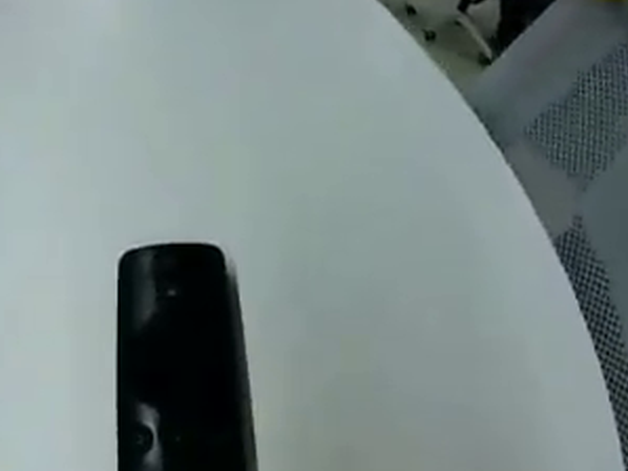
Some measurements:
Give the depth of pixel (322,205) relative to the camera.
The camera is 0.214 m from pixel (322,205).
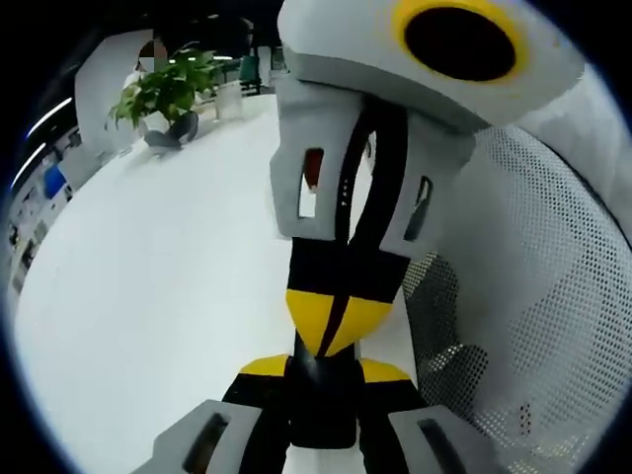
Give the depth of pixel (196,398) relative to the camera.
The camera is 0.108 m from pixel (196,398).
